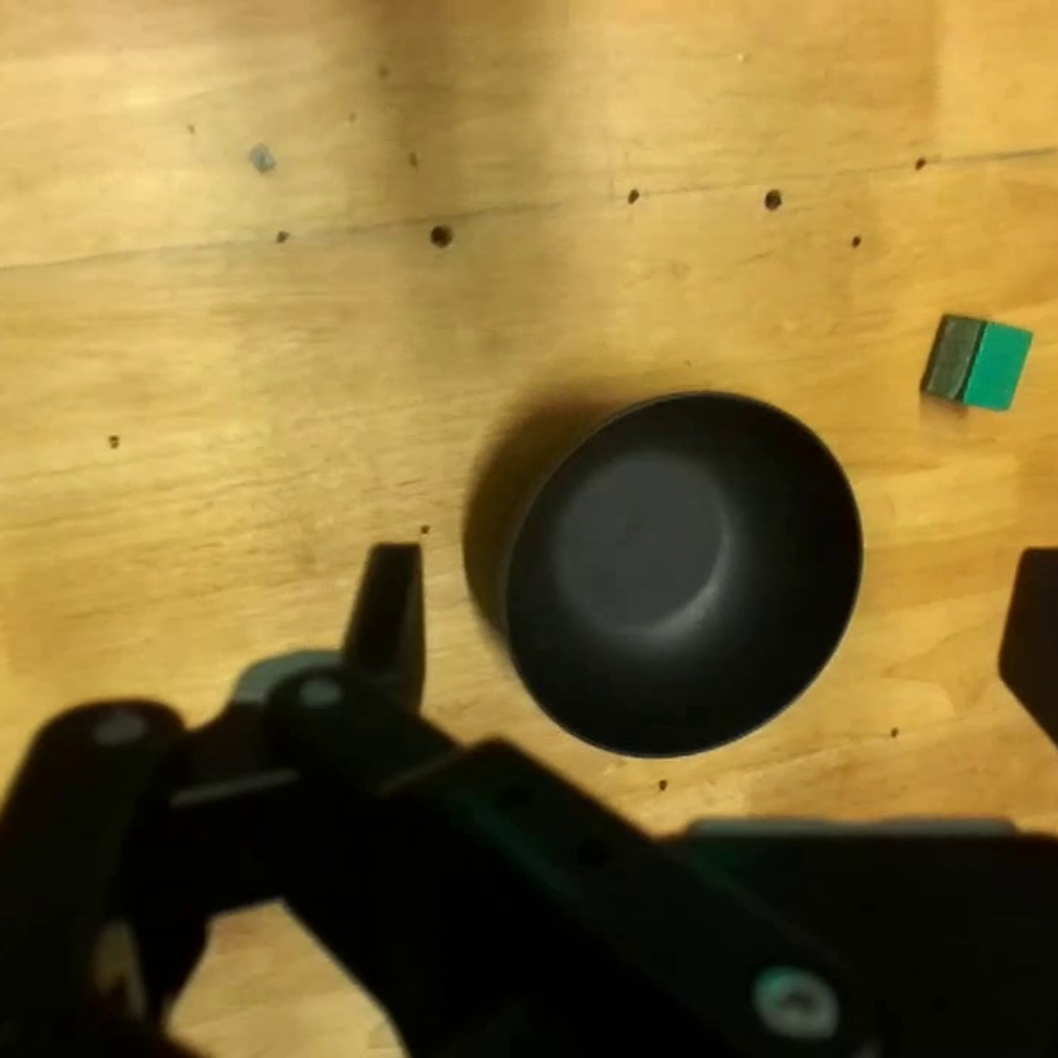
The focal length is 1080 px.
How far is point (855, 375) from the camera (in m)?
0.53
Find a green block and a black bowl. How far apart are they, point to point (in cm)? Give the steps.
Green block: pixel (977, 362), depth: about 51.9 cm
Black bowl: pixel (639, 550), depth: about 52.2 cm
Gap in the image plane: about 18.6 cm
Depth gap = 52.2 - 51.9 = 0.3 cm
Distance = sqrt(gap in the image plane^2 + depth gap^2) = sqrt(18.6^2 + 0.3^2) = 18.6 cm
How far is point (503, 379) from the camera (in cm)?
49.0
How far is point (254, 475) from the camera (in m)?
0.48
